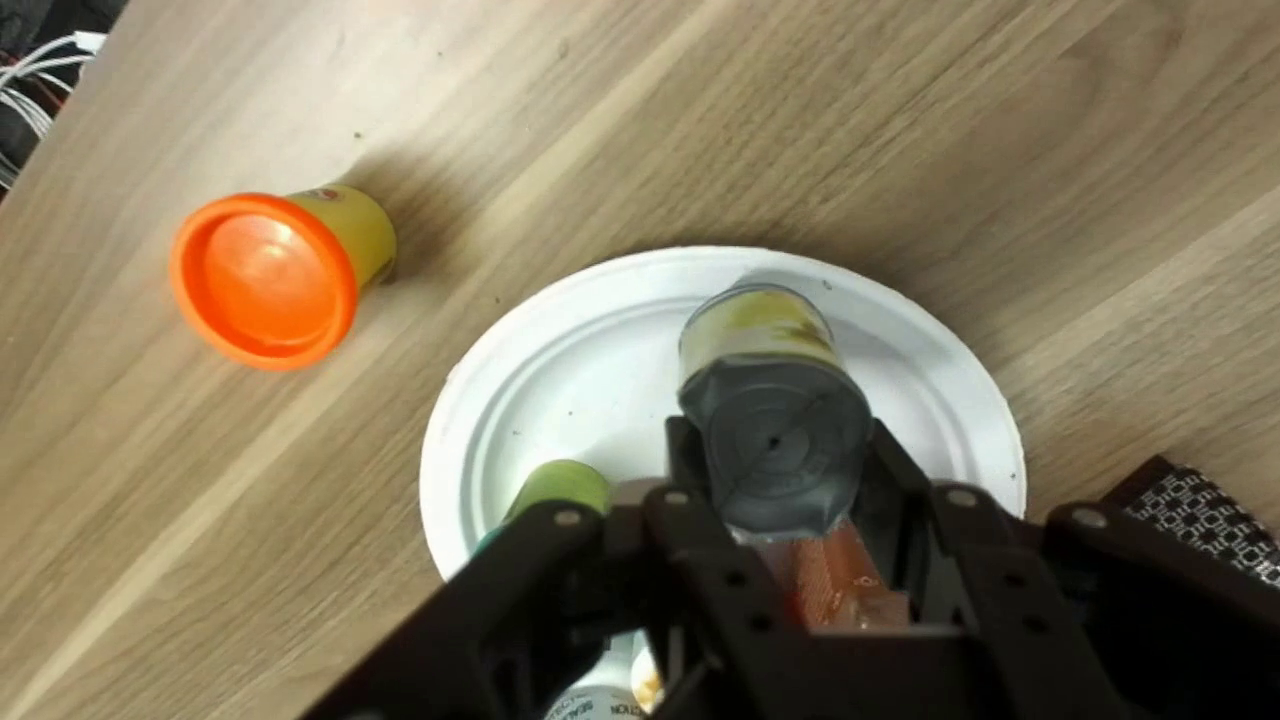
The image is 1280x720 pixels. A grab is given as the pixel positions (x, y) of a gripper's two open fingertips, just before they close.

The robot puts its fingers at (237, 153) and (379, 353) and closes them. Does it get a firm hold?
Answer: Yes

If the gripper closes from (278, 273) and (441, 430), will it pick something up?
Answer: No

